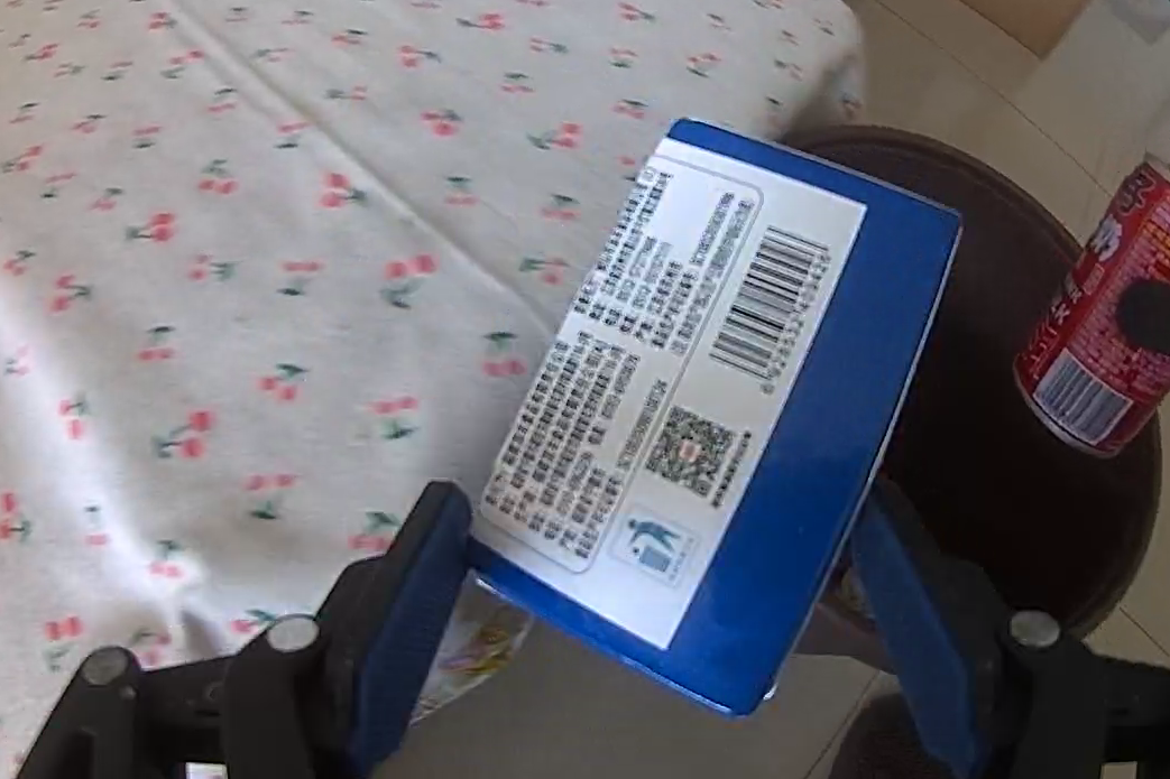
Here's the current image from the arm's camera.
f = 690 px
Okay, the blue box at x=721, y=402 versus the can at x=1086, y=317: which one's closer to the camera?
=> Pretty sure it's the blue box.
How wide is the blue box at x=721, y=402, so I know how far to open the claw?
=> Roughly 5.4 cm.
If I'm looking through this camera, how far away is the bin at x=1001, y=313?
=> Looks like 37.0 cm.
